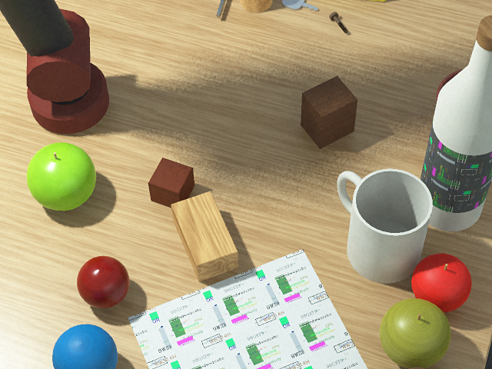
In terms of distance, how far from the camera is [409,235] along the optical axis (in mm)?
1082

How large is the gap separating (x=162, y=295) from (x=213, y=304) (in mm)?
57

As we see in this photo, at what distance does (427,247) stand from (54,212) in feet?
1.409

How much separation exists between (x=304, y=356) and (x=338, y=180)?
0.643 ft

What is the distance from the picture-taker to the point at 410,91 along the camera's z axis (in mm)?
1311

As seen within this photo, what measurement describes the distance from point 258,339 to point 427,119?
359mm

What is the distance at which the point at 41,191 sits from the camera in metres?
1.175

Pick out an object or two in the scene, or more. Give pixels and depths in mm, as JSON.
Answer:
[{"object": "mug", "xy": [387, 212], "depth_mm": 1190}]

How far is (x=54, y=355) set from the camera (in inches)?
42.08

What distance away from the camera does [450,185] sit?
1125mm

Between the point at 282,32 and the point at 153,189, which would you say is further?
the point at 282,32

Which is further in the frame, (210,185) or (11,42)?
(11,42)

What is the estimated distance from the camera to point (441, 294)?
1.100 metres

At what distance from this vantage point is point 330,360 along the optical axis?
3.653 ft

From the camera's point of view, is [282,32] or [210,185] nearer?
[210,185]

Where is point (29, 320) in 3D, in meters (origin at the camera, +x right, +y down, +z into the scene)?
(-0.235, 0.148, 1.146)

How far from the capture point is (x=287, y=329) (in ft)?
3.721

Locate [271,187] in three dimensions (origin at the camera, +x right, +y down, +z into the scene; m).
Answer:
(0.030, 0.004, 1.236)
